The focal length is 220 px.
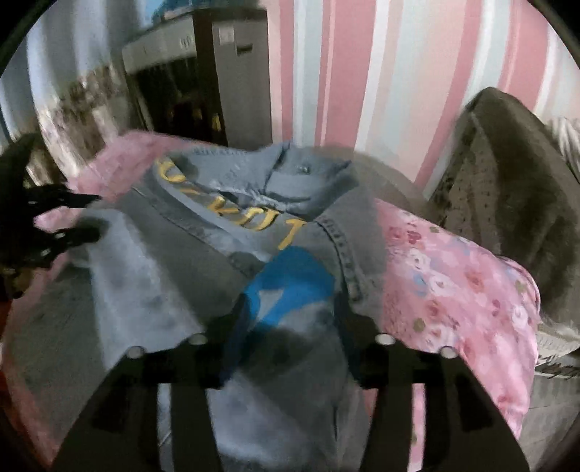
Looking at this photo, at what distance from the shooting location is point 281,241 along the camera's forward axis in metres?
0.199

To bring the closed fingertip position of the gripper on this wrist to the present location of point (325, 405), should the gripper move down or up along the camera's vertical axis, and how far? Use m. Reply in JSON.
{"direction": "down", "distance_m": 0.063}

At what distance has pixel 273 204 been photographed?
24.6 centimetres

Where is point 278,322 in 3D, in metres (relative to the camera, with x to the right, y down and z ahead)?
(-0.008, 0.056, 0.142)

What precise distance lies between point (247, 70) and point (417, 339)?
0.716 m

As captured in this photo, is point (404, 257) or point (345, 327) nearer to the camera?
point (345, 327)

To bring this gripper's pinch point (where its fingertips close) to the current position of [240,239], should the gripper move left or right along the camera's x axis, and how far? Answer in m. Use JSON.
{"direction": "left", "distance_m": 0.046}

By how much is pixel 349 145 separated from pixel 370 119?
131 millimetres

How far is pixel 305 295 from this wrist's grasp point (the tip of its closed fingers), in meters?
0.017

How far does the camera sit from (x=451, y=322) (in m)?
0.175

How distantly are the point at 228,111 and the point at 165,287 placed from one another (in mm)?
540

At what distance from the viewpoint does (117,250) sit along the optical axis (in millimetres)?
177

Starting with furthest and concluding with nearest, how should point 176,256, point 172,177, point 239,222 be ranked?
point 172,177
point 239,222
point 176,256

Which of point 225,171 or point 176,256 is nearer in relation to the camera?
point 176,256

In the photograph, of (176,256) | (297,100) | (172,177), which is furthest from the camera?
(297,100)

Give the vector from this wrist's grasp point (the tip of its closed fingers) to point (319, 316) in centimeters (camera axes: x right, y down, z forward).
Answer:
(1.8, 1.5, 1.3)

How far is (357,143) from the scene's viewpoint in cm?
68.9

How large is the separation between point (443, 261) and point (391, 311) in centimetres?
10.3

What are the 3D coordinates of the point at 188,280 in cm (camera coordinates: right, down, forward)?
(-8.6, 3.5, 17.2)

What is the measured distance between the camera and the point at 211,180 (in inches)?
10.90

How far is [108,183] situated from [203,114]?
316mm

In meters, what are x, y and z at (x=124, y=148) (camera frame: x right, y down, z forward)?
(-0.405, -0.220, 0.402)

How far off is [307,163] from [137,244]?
0.820 ft

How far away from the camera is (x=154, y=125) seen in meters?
0.609

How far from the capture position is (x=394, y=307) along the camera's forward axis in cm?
19.5

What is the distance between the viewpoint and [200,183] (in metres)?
0.285
